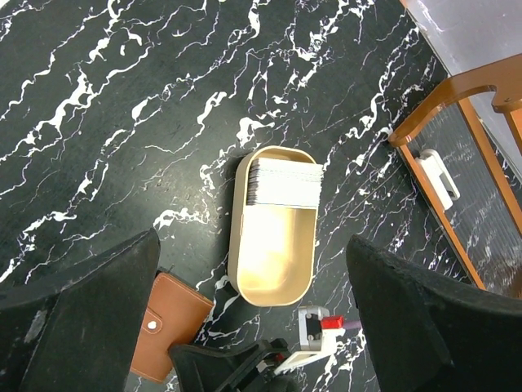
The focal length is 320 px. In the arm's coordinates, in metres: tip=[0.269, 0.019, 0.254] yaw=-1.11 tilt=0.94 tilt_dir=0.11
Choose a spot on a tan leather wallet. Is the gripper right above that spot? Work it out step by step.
Tan leather wallet: at (176, 314)
Where the gripper would land: (165, 212)
Gap right in the image ≈ 0.010 m
Gap up in the image ≈ -0.114 m
Image right, in the arm's axes = (cos(yaw), sin(yaw)) = (cos(-1.11), sin(-1.11)) = (0.445, -0.896)
Image up, in the arm's axes = (-sin(yaw), cos(yaw)) = (0.896, 0.445)
Move = gap right * image right + gap up * image up = 0.010 * (0.445, -0.896) + (-0.114) * (0.896, 0.445) = (-0.098, -0.060) m
New position = tip + move = (0.269, 0.019) + (-0.098, -0.060) = (0.171, -0.041) m
Length of the move = sqrt((-0.098)^2 + (-0.060)^2) = 0.115 m
Lined up (within 0.02 m)? 0.115 >= 0.02, so no
